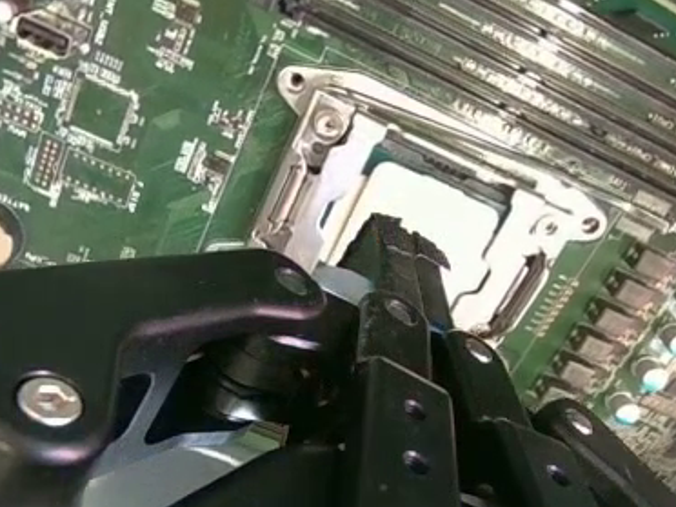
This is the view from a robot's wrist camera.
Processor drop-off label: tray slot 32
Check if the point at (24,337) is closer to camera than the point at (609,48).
yes
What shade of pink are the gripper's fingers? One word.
Black
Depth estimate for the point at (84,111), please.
20.1 cm
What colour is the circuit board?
Green
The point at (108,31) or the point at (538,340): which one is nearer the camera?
the point at (108,31)
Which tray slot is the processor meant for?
Tray slot 32
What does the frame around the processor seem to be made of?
It seems to be made of shiny metal.
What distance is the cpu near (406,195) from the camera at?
20.0 cm
